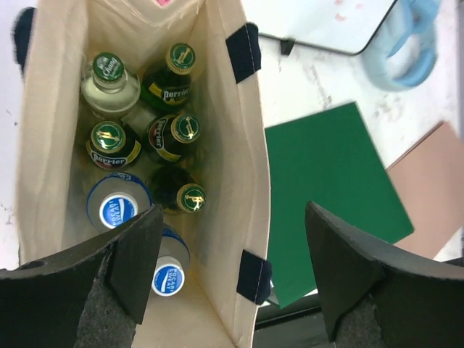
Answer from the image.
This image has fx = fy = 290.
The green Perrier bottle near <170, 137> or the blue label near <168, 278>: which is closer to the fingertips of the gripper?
blue label
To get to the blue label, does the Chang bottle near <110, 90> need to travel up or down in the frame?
down
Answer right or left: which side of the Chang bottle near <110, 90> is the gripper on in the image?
right
